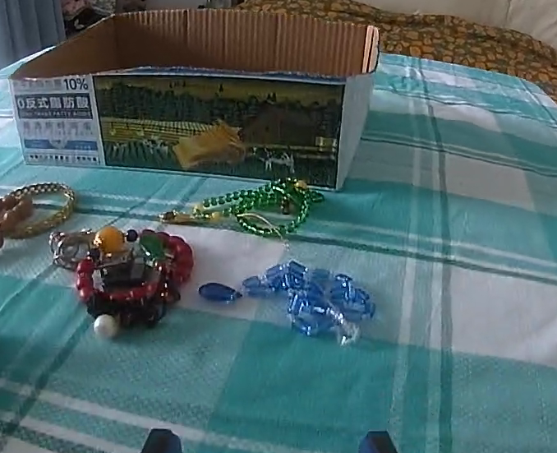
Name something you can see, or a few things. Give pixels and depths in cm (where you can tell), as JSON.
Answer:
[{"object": "open cardboard box", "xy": [193, 100], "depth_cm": 34.6}, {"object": "green bead necklace", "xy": [267, 207]}, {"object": "gold bangle", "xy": [47, 207]}, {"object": "red bead bracelet", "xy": [133, 274]}, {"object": "blue crystal chain", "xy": [309, 298]}]

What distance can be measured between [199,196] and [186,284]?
0.099m

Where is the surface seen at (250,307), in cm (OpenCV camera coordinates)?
(-1.4, 4.1, 25.5)

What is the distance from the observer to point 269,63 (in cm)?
51.6

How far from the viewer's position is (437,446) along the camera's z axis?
0.184m

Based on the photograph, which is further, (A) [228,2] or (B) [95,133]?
(A) [228,2]

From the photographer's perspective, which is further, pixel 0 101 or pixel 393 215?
pixel 0 101

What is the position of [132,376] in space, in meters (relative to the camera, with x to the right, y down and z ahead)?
(-0.065, 0.066, 0.211)

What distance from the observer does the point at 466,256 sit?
0.302 metres

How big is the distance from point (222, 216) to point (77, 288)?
10.5 centimetres

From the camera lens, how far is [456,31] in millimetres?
2061

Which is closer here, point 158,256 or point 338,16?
point 158,256

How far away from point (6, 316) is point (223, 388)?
12.9cm

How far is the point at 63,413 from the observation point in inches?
7.48

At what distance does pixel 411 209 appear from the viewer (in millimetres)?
349

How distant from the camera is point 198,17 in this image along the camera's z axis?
50.3 cm

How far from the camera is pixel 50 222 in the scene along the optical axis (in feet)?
1.029

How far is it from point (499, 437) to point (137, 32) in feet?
1.691
